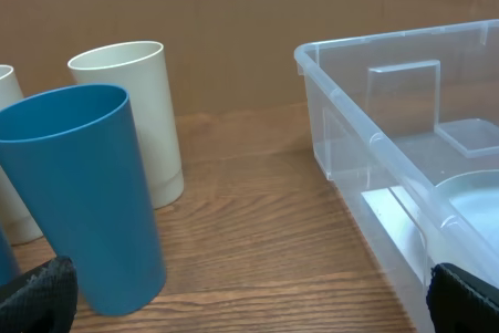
**Is the blue cup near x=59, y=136 closer to the right or left edge of the photo?**
left

**If the camera turned away from the blue cup by mistake, from which edge of the view would the blue cup leave, left or right?**
left

